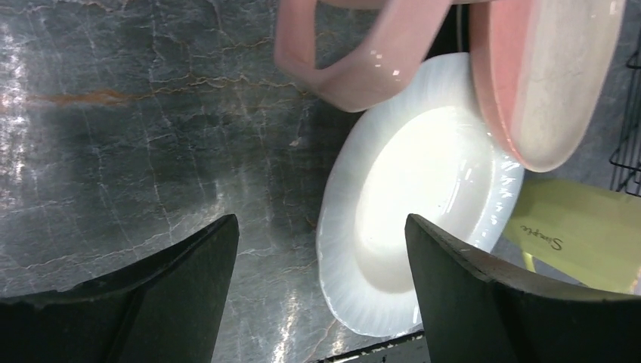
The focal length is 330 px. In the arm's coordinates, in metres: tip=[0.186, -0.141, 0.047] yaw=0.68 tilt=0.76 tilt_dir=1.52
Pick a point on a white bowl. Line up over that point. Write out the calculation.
White bowl: pixel (423, 165)
Going straight down, the gripper lands at: (319, 221)
Offset right in the picture ≈ 0.101 m
Offset up in the picture ≈ 0.004 m
Picture right, in the arm's axes = (cos(yaw), sin(yaw)) = (cos(0.68), sin(0.68)) = (0.778, 0.629)
Picture up, in the arm's axes = (-sin(yaw), cos(yaw)) = (-0.629, 0.778)
Move = offset right × picture right + offset up × picture up = 0.101 × (0.778, 0.629) + 0.004 × (-0.629, 0.778) = (0.076, 0.067) m
New position = tip + move = (0.186, -0.141) + (0.076, 0.067) = (0.262, -0.074) m
Length of the move = √(0.076² + 0.067²) = 0.101 m
Lined up already (within 0.02 m)? 0.101 ≥ 0.02, so no
